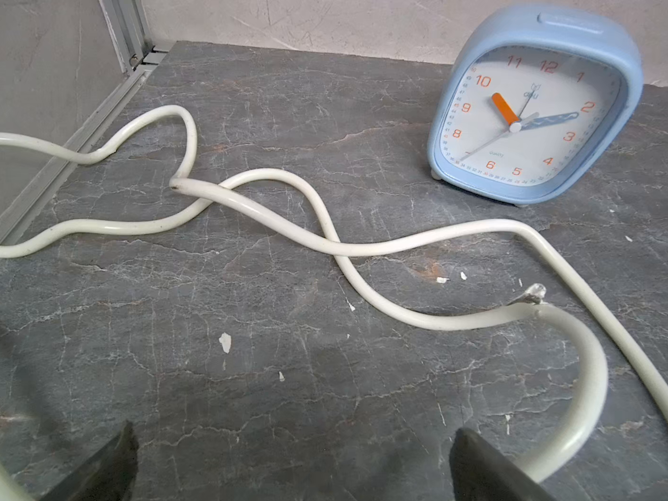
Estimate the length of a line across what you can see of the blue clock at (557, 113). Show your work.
Physical size: about 9.1 cm
Edge pixels: (453, 68), (614, 138)
Size in pixels = sqrt((614 - 453)^2 + (138 - 68)^2) = 176 px
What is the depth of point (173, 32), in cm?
38.4
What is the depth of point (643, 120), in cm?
29.0
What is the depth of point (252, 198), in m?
0.227
